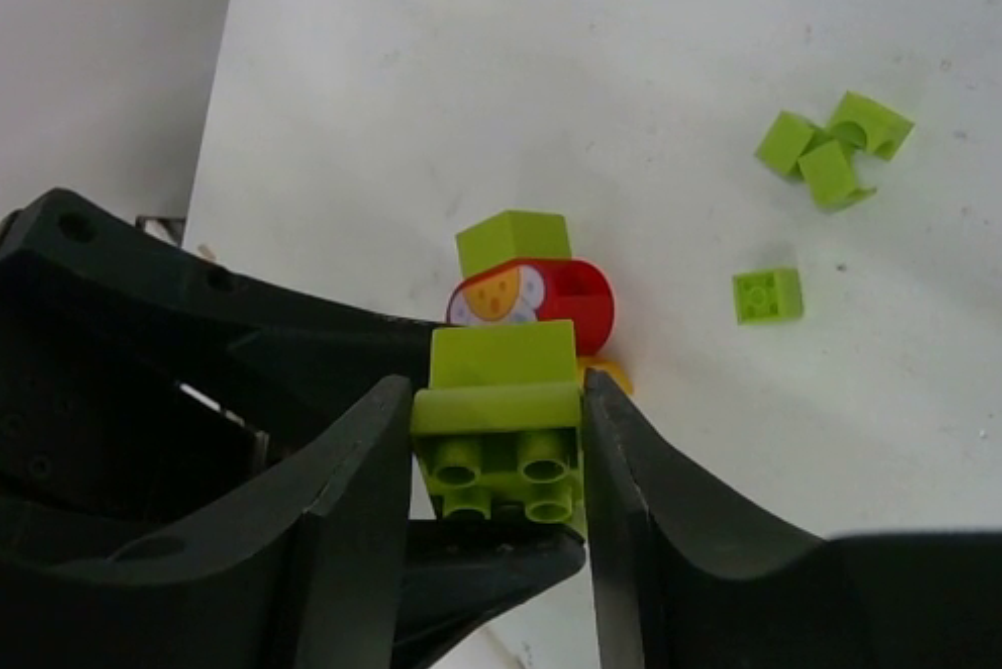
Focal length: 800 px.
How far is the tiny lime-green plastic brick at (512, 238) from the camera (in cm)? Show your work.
Real span ≈ 4.4 cm
Edge pixels: (457, 249), (566, 229)
Span in the image = √((566 − 457)² + (249 − 229)²) = 111 px
Distance from the camera = focal length × real span ÷ span in the image = 800 × 4.4 ÷ 111 = 31.7 cm
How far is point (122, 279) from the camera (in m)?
0.171
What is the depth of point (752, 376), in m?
0.261
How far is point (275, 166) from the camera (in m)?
0.492
